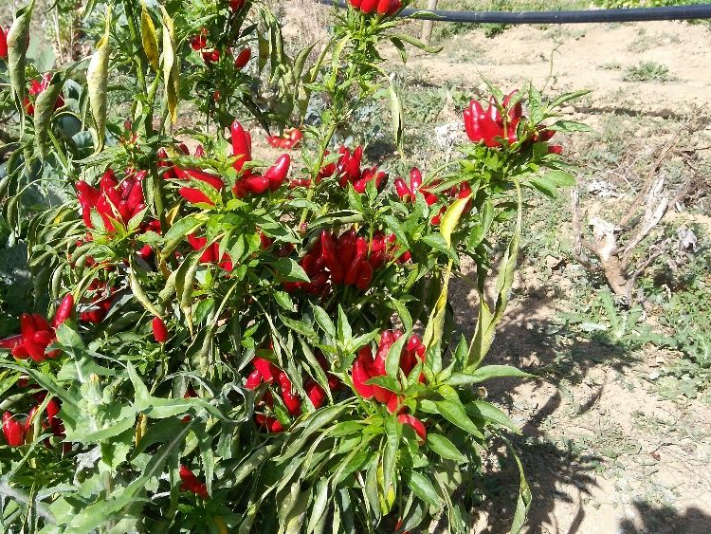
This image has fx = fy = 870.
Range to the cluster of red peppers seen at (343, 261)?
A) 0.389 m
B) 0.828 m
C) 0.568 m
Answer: B) 0.828 m
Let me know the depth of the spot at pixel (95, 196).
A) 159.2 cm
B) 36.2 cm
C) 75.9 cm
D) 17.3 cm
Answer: C) 75.9 cm
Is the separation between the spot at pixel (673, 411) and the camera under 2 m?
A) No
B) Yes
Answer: B) Yes
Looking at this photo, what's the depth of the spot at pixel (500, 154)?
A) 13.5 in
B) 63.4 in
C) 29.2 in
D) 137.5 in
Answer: C) 29.2 in
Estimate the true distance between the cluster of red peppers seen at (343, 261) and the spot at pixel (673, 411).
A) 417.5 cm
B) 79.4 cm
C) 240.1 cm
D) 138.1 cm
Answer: B) 79.4 cm
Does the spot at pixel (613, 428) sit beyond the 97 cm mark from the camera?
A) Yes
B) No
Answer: A) Yes
